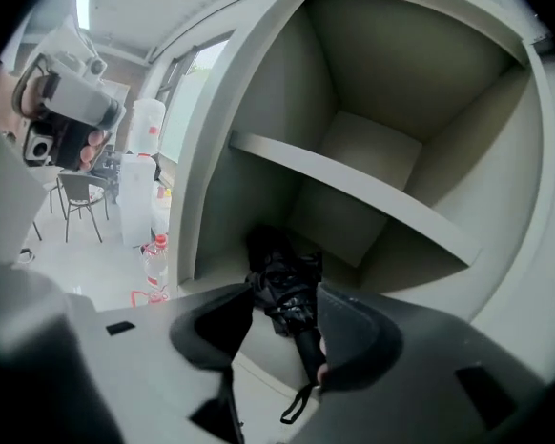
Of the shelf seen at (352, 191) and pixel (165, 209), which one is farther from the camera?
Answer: Pixel (165, 209)
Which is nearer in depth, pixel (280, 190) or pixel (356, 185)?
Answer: Pixel (356, 185)
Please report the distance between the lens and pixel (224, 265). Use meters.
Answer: 0.241 meters
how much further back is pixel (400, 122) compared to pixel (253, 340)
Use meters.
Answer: 0.108 meters
